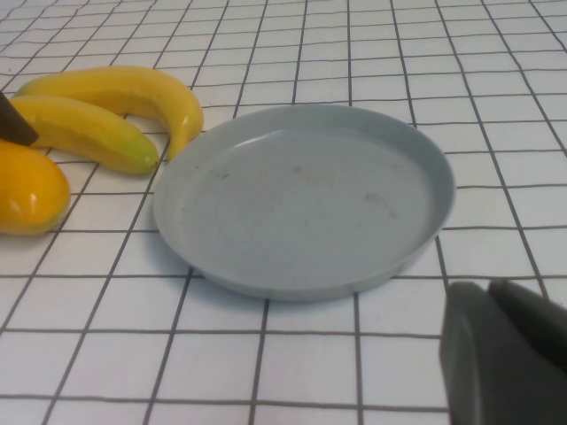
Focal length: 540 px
Give the pixel coordinates of the grey plate.
(x=300, y=204)
I'm checking: the bananas at pixel (x=115, y=88) further than 70 centimetres from the camera?
No.
